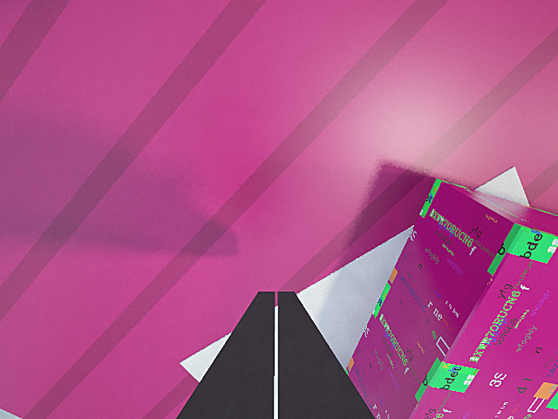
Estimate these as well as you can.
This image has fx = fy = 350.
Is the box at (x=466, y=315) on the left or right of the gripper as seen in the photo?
right

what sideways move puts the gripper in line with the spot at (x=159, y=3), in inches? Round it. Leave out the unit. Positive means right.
-2

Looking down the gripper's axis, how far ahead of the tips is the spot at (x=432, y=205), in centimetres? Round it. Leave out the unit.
3

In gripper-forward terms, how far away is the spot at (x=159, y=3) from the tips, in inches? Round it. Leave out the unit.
1

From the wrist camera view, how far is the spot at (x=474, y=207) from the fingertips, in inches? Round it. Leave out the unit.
3

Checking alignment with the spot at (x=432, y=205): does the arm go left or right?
right

